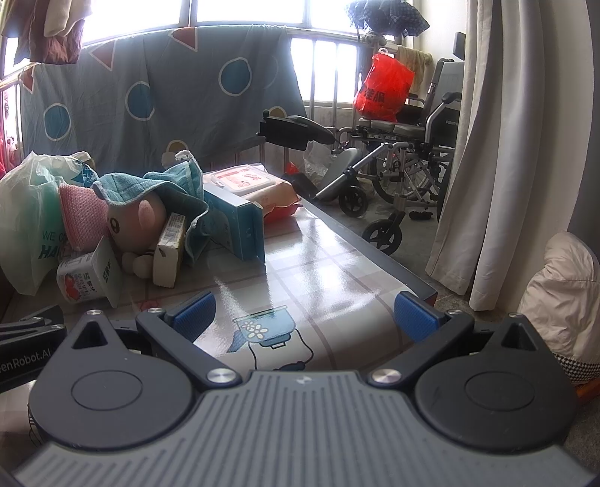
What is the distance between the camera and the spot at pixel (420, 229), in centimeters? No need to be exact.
128 centimeters.
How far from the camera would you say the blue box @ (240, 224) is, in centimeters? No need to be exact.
30 centimeters.
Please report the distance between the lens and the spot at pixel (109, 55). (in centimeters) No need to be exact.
106 centimeters.
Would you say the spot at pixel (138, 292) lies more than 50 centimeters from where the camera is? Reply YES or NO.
NO.
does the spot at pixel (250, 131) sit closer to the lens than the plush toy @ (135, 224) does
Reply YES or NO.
NO.
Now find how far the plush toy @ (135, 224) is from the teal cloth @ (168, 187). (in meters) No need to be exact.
0.06 meters.
